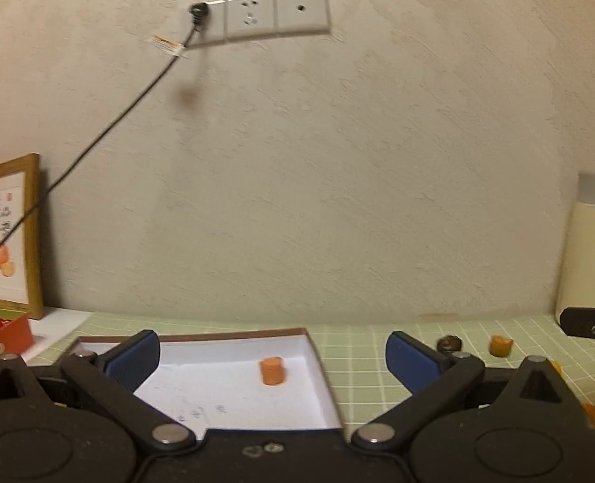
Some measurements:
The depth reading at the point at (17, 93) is fifty-seven centimetres.
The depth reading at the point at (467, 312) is fifty-seven centimetres.
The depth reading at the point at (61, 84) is fifty-six centimetres.
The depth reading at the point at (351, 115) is fifty-three centimetres.
